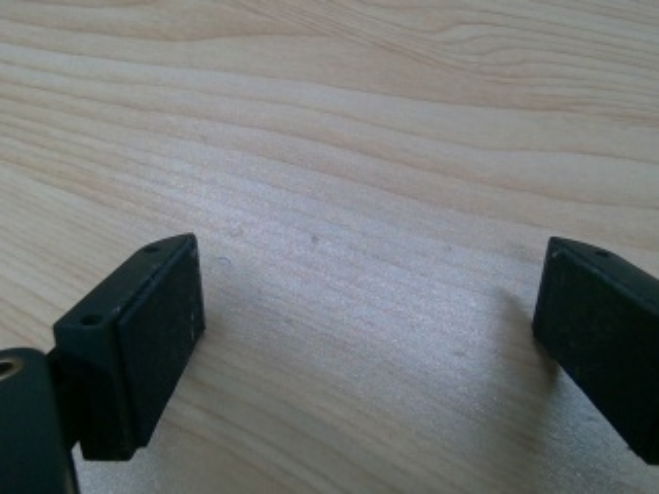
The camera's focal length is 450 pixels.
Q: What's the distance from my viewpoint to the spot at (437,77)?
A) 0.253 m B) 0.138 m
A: B
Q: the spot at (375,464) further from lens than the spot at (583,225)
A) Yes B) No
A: B
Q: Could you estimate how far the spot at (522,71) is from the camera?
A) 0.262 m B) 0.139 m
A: B
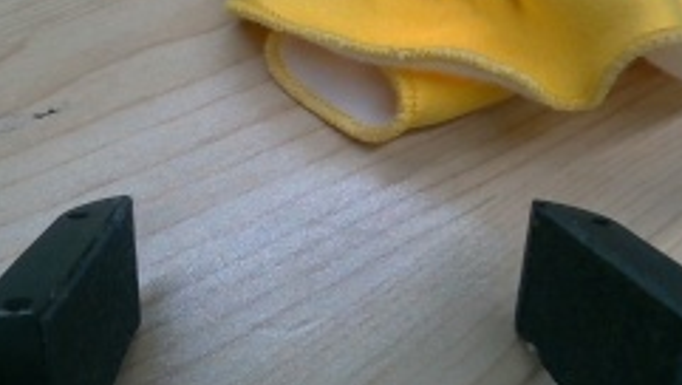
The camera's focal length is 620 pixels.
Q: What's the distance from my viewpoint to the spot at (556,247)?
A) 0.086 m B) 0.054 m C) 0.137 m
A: A
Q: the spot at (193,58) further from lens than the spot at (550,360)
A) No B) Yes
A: B
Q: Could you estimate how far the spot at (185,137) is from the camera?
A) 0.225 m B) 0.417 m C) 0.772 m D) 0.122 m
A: D
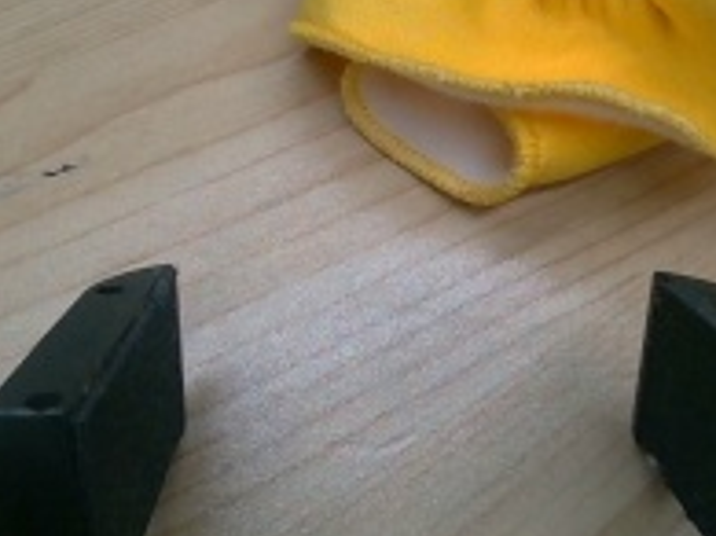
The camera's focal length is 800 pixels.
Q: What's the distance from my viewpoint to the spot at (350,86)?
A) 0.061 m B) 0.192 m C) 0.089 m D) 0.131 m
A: D
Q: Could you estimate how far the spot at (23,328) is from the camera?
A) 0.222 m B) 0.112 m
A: B
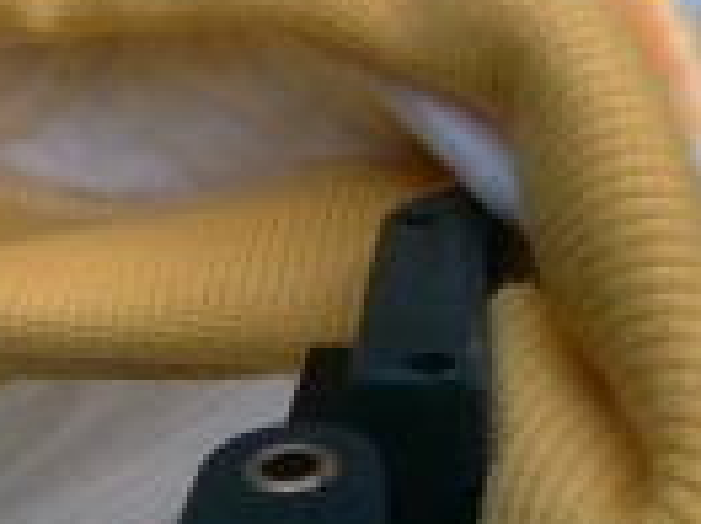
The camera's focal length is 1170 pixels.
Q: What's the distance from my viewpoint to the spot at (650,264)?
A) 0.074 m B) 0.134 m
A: A
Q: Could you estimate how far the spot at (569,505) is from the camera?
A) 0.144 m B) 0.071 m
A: B
